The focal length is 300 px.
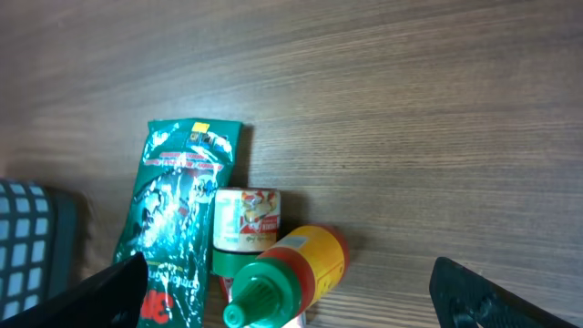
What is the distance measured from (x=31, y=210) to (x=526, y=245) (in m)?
0.56

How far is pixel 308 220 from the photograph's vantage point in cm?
31.9

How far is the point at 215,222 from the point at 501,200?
0.866 feet

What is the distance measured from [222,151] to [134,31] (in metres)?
0.27

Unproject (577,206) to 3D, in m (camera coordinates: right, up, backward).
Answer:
(0.238, -0.036, -0.242)

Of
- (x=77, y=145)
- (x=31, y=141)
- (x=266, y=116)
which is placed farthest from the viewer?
(x=31, y=141)

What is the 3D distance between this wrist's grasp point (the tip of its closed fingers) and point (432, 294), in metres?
0.05

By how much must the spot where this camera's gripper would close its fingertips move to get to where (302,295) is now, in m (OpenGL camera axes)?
(0.009, -0.046, -0.084)

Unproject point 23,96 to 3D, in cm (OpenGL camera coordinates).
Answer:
(-47.6, 12.0, -52.5)

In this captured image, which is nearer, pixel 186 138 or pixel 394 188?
pixel 394 188

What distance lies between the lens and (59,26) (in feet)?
1.67

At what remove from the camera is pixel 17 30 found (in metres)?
0.55

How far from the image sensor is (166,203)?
0.34 m

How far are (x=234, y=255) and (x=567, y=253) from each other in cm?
28.1

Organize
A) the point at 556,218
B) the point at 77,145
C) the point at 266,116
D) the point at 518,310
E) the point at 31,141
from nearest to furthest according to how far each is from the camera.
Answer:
the point at 518,310 < the point at 556,218 < the point at 266,116 < the point at 77,145 < the point at 31,141

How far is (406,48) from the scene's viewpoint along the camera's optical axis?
11.92 inches

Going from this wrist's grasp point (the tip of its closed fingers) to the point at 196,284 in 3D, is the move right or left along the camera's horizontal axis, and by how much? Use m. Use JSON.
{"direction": "left", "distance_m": 0.096}

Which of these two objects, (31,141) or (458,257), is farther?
(31,141)

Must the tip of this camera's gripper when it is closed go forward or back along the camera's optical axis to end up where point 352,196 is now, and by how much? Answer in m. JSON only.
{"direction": "forward", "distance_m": 0.211}

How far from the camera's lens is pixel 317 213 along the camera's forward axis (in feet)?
1.04

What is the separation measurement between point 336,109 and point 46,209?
1.349ft

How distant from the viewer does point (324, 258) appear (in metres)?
0.22

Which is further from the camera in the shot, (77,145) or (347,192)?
(77,145)

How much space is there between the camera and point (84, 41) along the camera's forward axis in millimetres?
484

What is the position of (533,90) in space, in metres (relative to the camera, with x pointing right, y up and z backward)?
(0.218, 0.064, -0.261)

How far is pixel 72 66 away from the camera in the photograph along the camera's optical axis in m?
0.49

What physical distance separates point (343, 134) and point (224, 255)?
171mm
